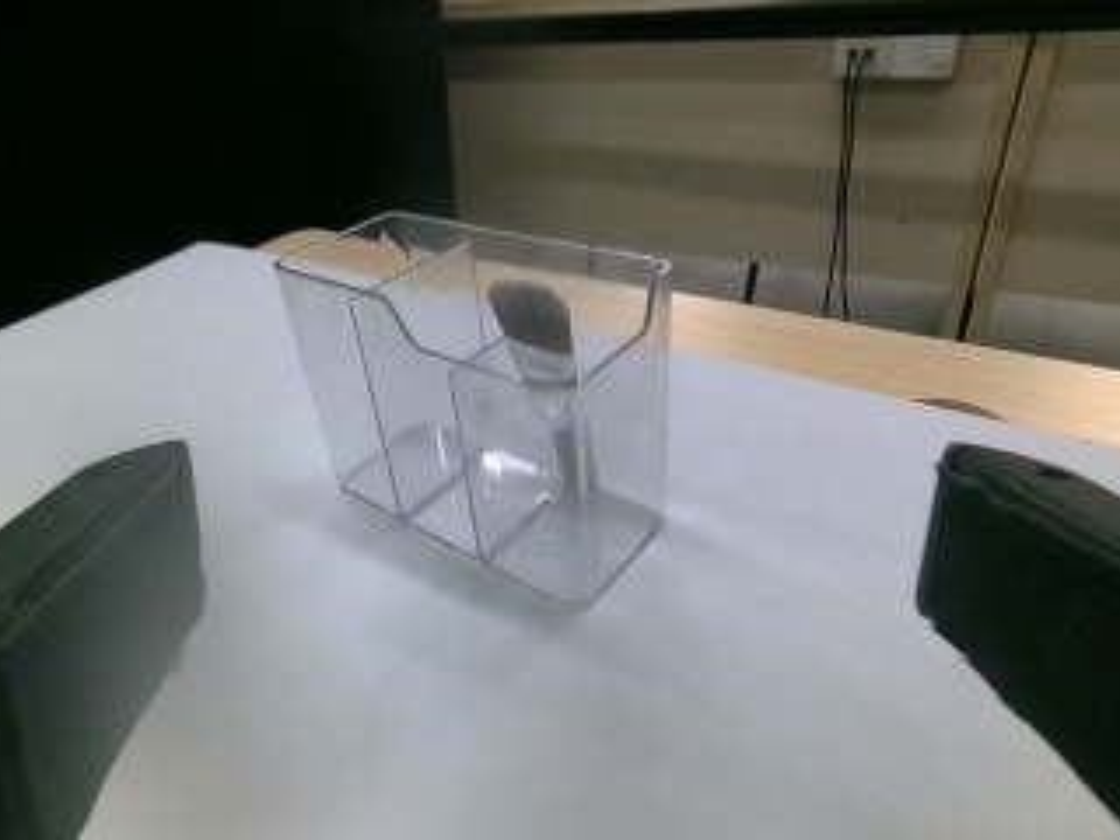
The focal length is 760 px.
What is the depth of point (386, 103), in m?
1.293
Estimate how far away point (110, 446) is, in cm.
36.9
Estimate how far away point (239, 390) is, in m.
0.401
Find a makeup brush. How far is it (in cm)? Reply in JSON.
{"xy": [530, 306], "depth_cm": 17.2}
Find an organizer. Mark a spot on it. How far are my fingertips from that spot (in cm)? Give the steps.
Where the fingertips would meet: pixel (548, 463), depth ≈ 11.2 cm
Organizer: pixel (498, 456), depth ≈ 23.1 cm
Ahead = object depth − fingertip depth = 23.1 − 11.2 = 11.9 cm
Right of the fingertips ≈ -0.6 cm
Down from the fingertips ≈ 0.5 cm
Straight-line distance = √(ahead² + right² + down²) = √(11.9² + (-0.6)² + 0.5²) = 11.9 cm
